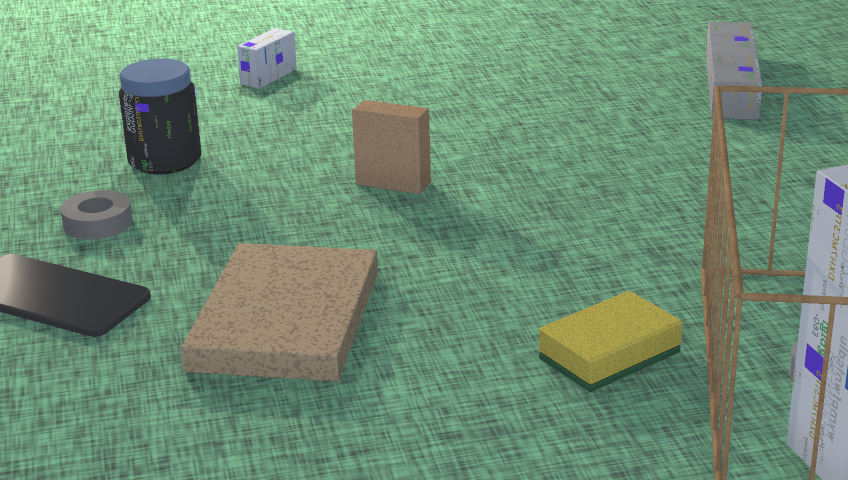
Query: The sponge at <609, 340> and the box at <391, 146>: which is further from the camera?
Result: The box
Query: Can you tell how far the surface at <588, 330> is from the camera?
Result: 111.7 cm
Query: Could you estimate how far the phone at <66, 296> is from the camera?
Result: 122.3 cm
